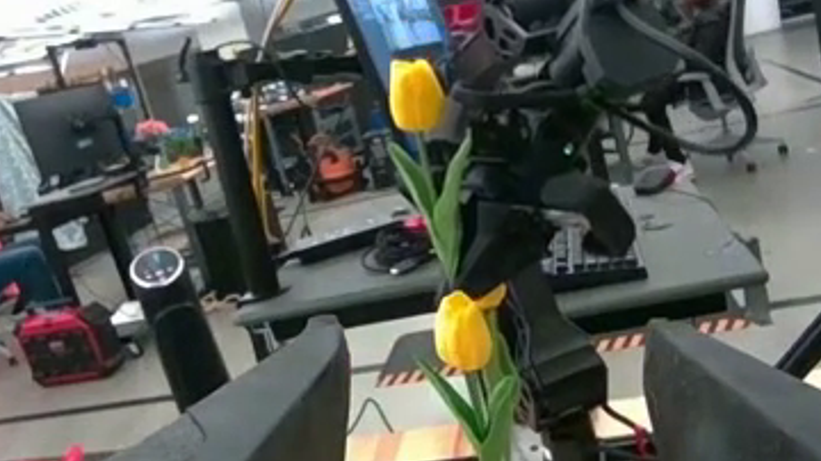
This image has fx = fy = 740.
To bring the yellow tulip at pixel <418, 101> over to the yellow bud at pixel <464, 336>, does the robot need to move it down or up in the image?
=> down
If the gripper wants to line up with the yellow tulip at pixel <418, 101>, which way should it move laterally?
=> left
